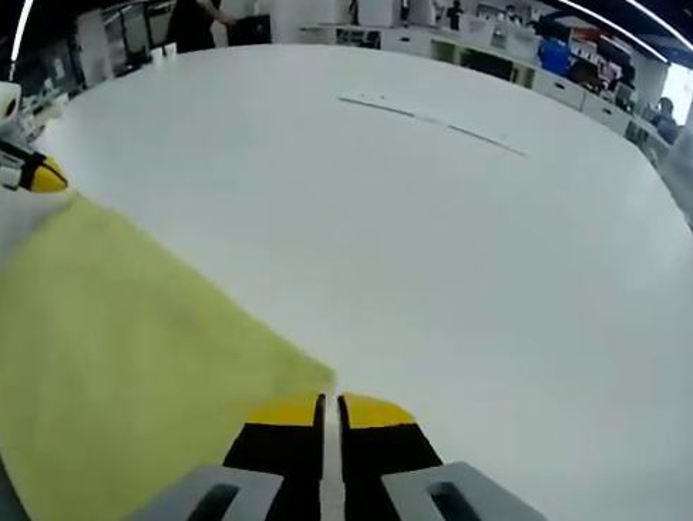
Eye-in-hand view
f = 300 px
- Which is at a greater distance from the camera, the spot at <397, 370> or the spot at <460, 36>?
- The spot at <460, 36>.
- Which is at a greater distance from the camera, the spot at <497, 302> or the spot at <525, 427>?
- The spot at <497, 302>.
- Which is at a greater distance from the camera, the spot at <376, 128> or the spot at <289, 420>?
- The spot at <376, 128>.
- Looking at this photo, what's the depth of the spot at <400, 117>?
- 0.388 metres.
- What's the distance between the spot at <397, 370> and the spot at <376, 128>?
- 0.302 metres.
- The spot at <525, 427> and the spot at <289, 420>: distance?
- 0.127 metres.
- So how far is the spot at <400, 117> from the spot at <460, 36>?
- 2.013 metres.
